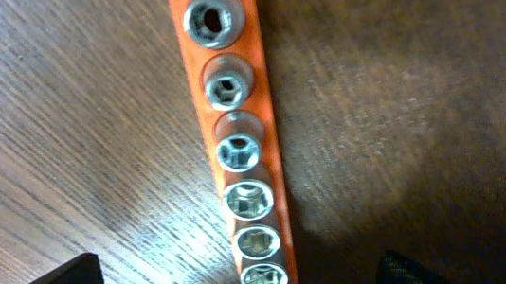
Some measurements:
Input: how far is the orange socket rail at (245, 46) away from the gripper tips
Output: 0.065 m
